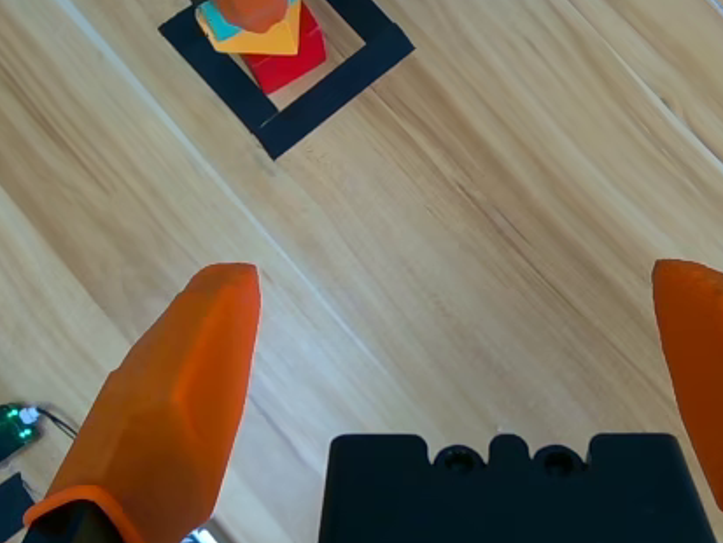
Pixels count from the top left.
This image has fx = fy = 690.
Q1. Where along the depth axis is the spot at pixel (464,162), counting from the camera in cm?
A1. 37.5 cm

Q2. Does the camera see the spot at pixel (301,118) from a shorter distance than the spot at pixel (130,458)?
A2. no

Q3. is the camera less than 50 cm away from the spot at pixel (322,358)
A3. yes

